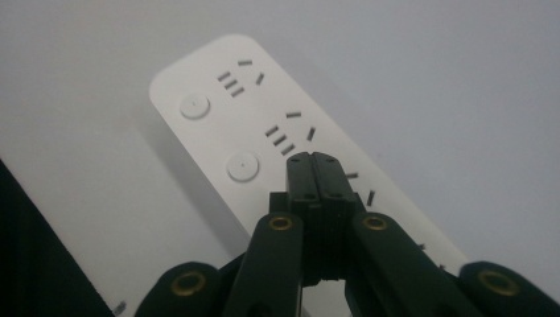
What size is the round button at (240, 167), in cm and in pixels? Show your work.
True size ≈ 1.5 cm
Edge pixels: (226, 167), (258, 167)
Apparent size = 258 − 226 = 32 px
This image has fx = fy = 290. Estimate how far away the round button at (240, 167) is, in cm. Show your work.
Depth = focal length × true size / apparent size = 290 × 1.5 / 32 = 13.6 cm
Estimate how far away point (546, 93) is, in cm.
19.0
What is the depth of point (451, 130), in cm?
18.1
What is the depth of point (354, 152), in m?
0.14
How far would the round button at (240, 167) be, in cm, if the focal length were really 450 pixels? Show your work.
Depth = focal length × true size / apparent size = 450 × 1.5 / 32 = 21.1 cm
